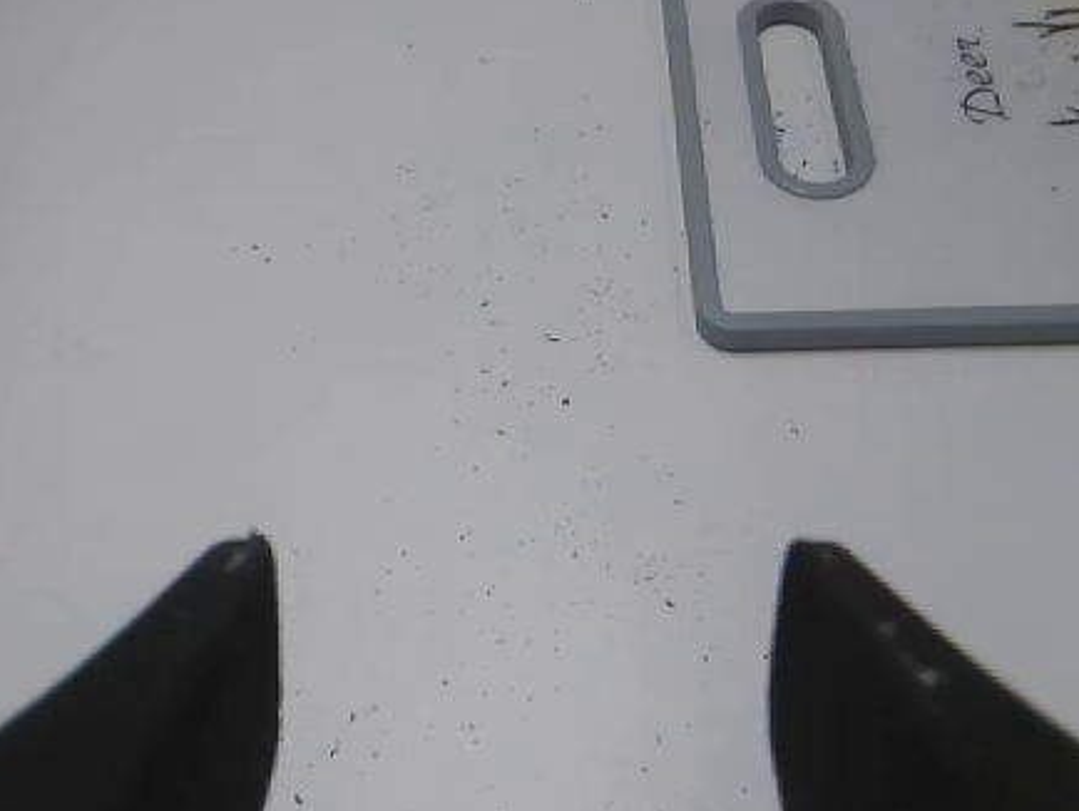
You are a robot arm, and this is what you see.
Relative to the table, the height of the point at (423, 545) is 0.0 centimetres.
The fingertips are 21.4 centimetres off the table.
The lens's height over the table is 32.9 centimetres.
